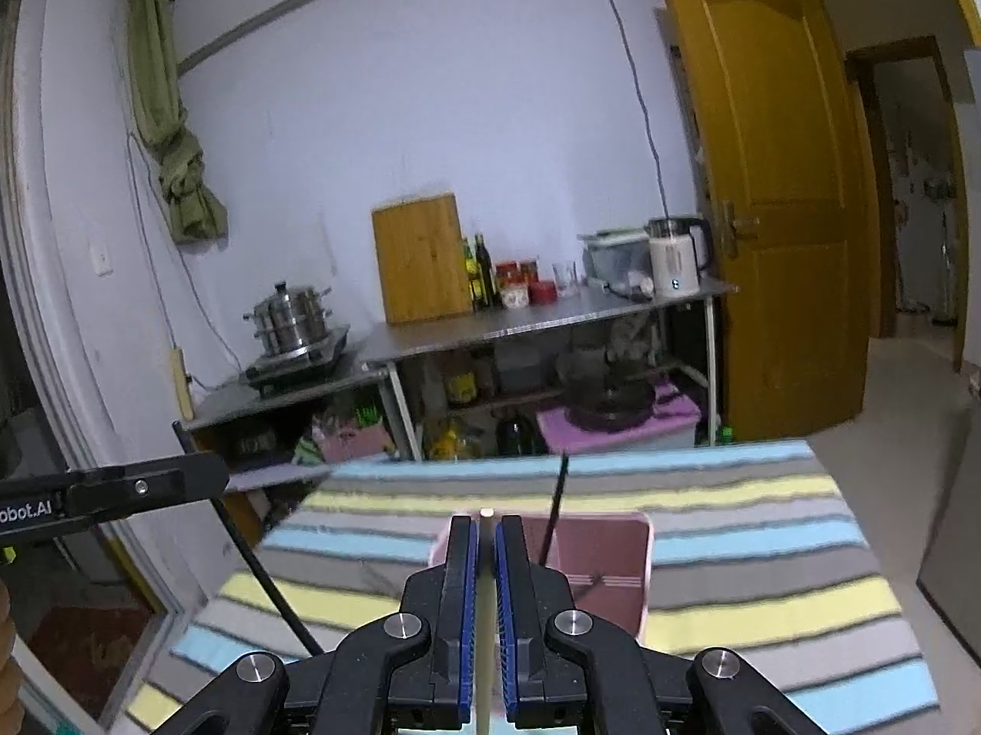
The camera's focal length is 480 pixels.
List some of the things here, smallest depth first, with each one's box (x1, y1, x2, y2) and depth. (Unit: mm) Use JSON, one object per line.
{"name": "pink plastic basket", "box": [429, 513, 653, 641], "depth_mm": 324}
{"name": "electric kettle", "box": [647, 215, 711, 297], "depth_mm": 1256}
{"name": "pink plastic basket", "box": [316, 423, 392, 464], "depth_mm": 1405}
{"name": "black frying pan", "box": [567, 380, 655, 433], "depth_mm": 1511}
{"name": "wooden cutting board", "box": [372, 194, 472, 324], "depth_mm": 1628}
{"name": "dark glass bottle", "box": [475, 233, 501, 306], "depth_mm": 1642}

